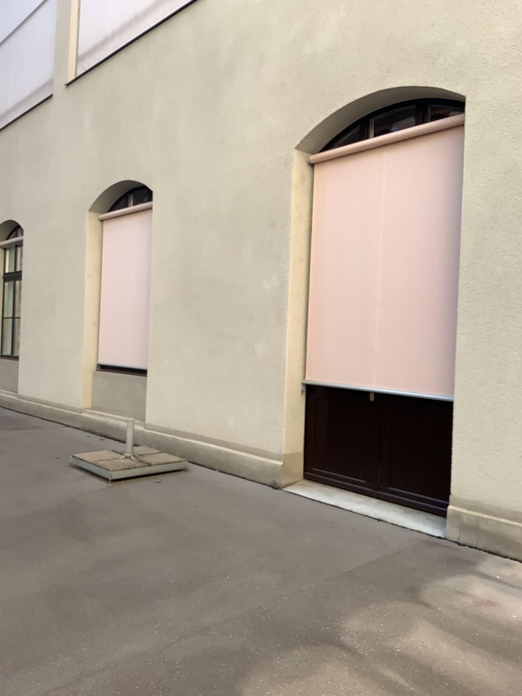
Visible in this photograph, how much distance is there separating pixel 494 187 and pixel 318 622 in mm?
2971

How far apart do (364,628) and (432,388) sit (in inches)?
84.4

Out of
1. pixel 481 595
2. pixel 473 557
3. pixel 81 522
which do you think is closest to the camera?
pixel 481 595

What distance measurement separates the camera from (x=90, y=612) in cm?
289

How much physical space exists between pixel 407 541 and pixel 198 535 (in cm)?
145

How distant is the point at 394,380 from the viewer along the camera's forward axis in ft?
15.6

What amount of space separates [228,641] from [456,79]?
393cm

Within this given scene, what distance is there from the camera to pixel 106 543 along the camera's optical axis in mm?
3783

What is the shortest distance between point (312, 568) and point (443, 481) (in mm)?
1787

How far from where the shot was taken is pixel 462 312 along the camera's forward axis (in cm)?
409

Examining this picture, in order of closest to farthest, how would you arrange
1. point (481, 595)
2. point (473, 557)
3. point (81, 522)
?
point (481, 595)
point (473, 557)
point (81, 522)

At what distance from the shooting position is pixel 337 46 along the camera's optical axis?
4969 mm

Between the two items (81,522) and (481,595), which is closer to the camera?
(481,595)

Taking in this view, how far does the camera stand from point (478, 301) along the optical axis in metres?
4.02

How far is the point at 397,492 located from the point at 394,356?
112 cm

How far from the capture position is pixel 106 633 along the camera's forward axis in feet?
8.82

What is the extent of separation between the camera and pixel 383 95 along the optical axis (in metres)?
4.68

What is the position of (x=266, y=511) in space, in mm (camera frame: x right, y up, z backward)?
(34, -1302, -4605)

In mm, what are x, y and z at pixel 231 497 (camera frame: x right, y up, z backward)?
(-262, -1282, -4938)

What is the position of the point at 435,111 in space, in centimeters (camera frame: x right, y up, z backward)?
(138, 187, -465)

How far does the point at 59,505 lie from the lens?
14.8 feet

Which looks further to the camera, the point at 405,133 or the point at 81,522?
the point at 405,133

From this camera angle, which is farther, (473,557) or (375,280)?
(375,280)
